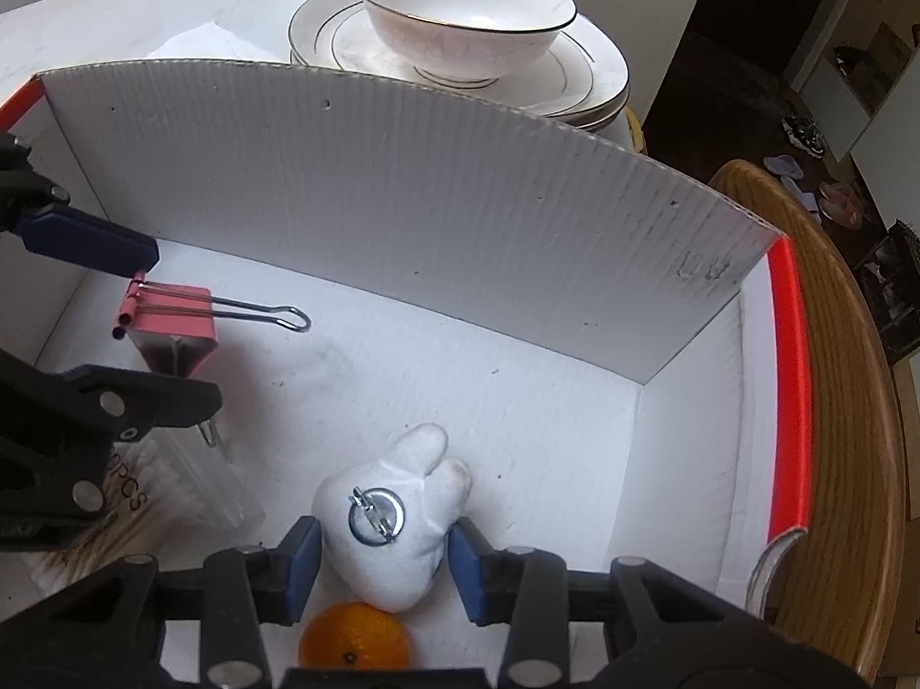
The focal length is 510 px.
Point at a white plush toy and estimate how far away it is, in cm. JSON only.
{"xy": [388, 511], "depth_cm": 13.6}
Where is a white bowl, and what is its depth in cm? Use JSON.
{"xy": [449, 7], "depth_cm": 22.1}
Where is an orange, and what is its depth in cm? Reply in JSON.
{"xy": [350, 635], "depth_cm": 14.5}
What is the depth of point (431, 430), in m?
0.14
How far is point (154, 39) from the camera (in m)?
0.32
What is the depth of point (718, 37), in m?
1.62
